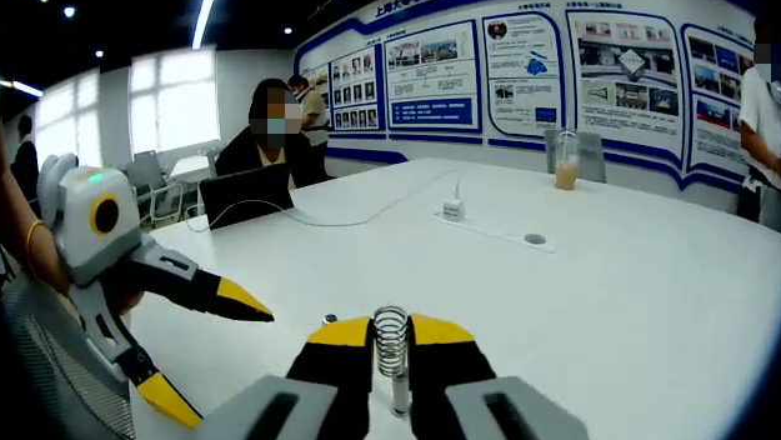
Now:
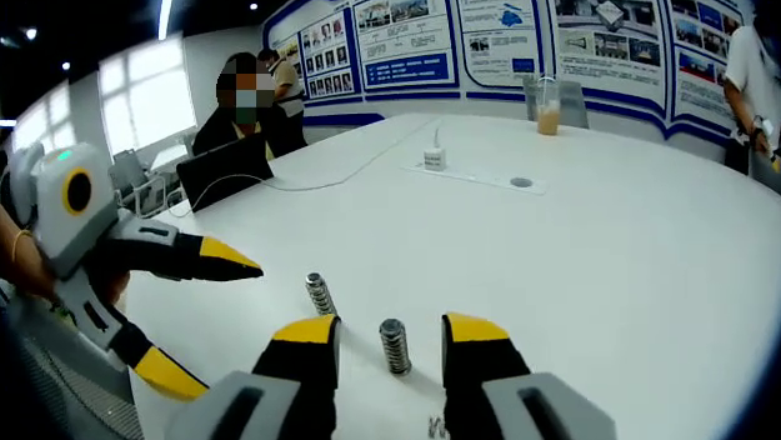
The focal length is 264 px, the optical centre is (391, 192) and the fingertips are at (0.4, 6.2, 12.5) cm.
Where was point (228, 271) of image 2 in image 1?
[241, 312]
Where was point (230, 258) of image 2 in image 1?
[245, 301]
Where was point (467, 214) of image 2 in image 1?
[481, 268]
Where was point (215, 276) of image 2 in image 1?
[228, 314]
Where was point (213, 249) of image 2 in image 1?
[229, 291]
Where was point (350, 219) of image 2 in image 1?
[367, 262]
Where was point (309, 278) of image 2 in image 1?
[326, 318]
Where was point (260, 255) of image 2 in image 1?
[276, 286]
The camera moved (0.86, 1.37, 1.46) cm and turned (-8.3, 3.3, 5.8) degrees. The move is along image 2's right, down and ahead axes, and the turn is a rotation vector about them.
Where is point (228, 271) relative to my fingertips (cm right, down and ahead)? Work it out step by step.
In image 1: (241, 312)
Lens distortion: too large to triangulate
Estimated depth ≈ 15.0 cm
Right of the camera ≈ -11.3 cm
Down from the camera ≈ 5.4 cm
Offset = (right, down, depth) − fingertips = (-11.3, 5.4, 15.0) − (0.4, 6.2, 12.5) = (-11.7, -0.8, 2.5) cm
Between the fingers? no
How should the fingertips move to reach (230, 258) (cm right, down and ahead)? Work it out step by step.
In image 1: (245, 301)
Lens distortion: too large to triangulate
Estimated depth ≈ 15.2 cm
Right of the camera ≈ -11.0 cm
Down from the camera ≈ 4.5 cm
Offset = (right, down, depth) − fingertips = (-11.0, 4.5, 15.2) − (0.4, 6.2, 12.5) = (-11.4, -1.7, 2.7) cm
Between the fingers? no
